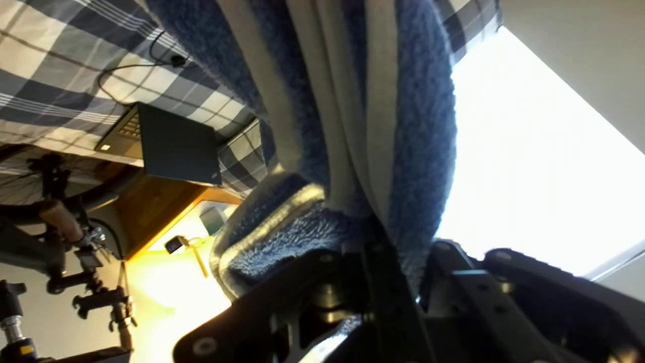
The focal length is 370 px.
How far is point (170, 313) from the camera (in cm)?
171.9
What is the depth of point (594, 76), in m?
1.461
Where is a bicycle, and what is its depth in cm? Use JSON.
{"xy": [56, 176], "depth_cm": 122.7}
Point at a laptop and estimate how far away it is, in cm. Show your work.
Position in the image: (176, 143)
Opposite edges: (111, 126), (218, 164)
Span in the image = sqrt((218 - 111)**2 + (164 - 126)**2) = 114 px
Real span ~ 36.8 cm
Distance = focal length * real span / span in the image = 370 * 36.8 / 114 = 119.4 cm
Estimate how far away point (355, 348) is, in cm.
8.5
